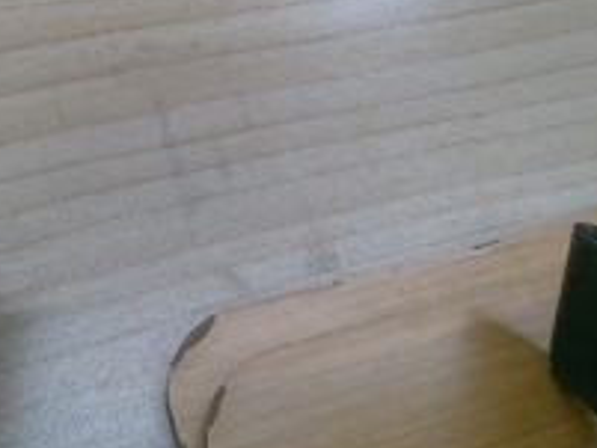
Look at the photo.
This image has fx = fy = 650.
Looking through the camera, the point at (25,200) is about 108 mm away.
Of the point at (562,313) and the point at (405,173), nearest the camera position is the point at (562,313).
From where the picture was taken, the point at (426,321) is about 106 mm away.
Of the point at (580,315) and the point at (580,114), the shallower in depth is the point at (580,315).
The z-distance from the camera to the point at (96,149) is 116 mm.
